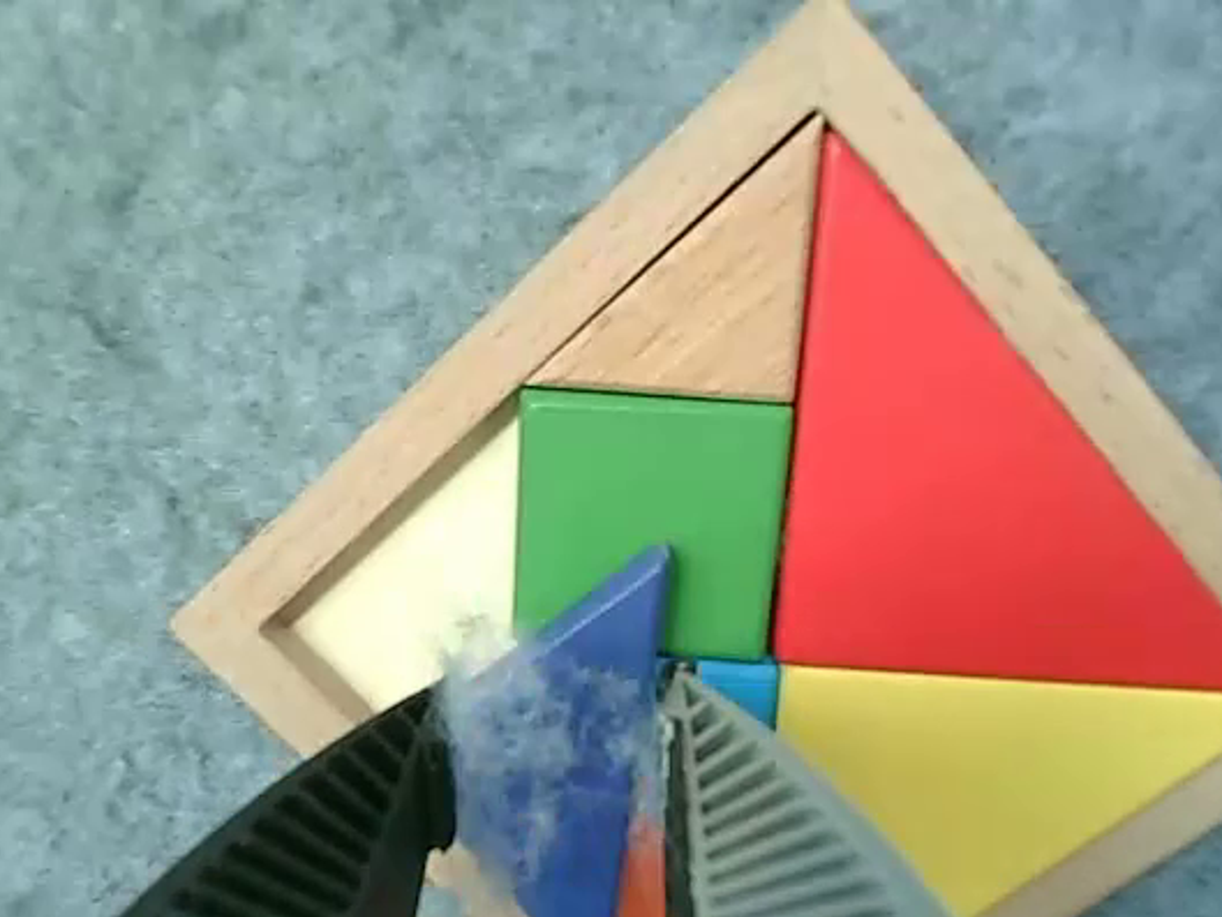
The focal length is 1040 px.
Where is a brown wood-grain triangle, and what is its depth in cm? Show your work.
Position in the image: (714, 303)
Endpoints: (670, 247), (796, 385)
Size in pixels = sqrt((796 - 670)**2 + (385 - 247)**2) = 187 px
Actual size ~ 2.3 cm
Distance from the camera = focal length * actual size / size in pixels = 1040 * 2.3 / 187 = 12.8 cm
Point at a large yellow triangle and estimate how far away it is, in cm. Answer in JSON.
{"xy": [980, 774], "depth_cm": 14.5}
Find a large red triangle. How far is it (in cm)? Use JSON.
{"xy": [957, 463], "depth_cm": 13.3}
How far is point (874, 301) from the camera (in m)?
0.128
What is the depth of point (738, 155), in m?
0.126
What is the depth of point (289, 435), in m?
0.149
